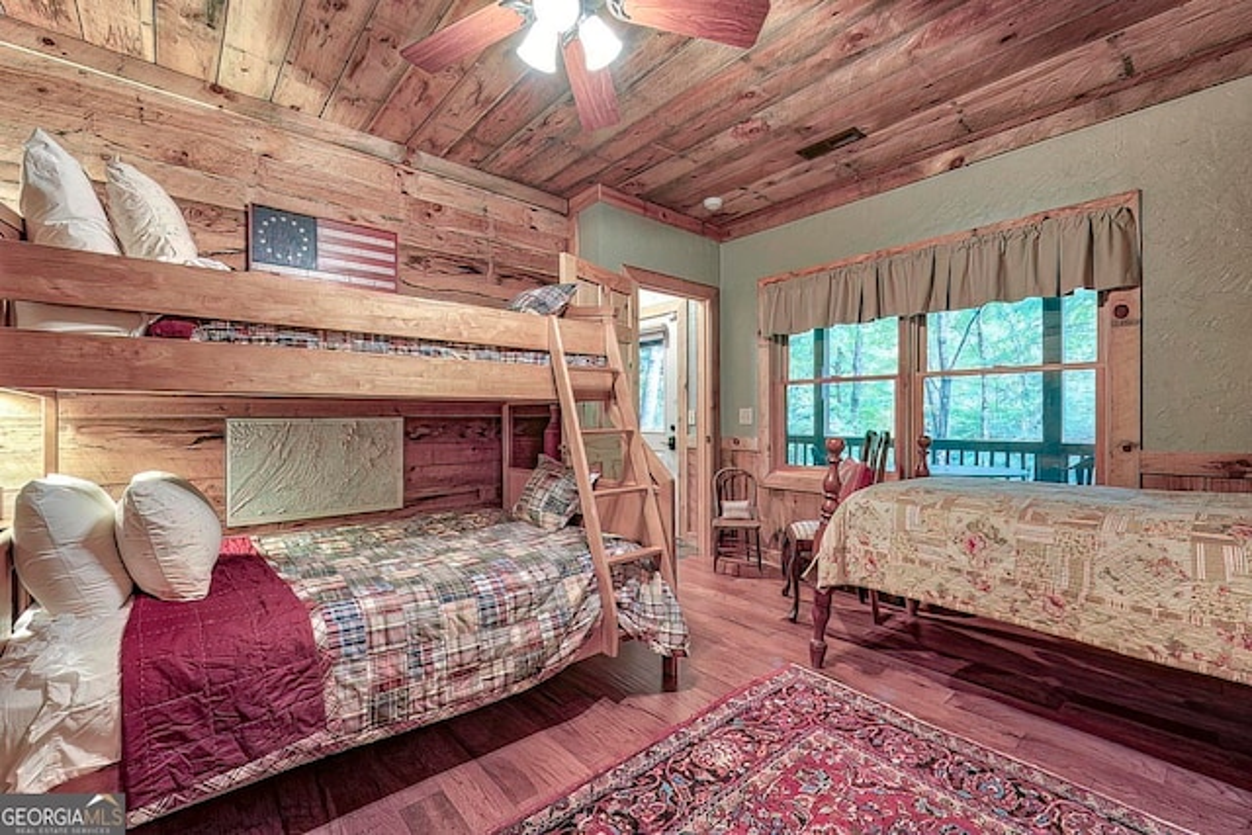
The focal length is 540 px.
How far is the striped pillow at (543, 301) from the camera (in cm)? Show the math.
Edges: (511, 300), (573, 298)
Actual size ≈ 27.1 cm
Apparent size = √((573 − 511)² + (300 − 298)²) = 62 px
Depth = focal length × actual size / apparent size = 540 × 27.1 / 62 = 236.0 cm
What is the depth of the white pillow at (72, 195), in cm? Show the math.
Edges: (35, 128), (81, 250)
Actual size ≈ 36.4 cm
Apparent size = √((81 − 35)² + (250 − 128)²) = 130 px
Depth = focal length × actual size / apparent size = 540 × 36.4 / 130 = 151.2 cm
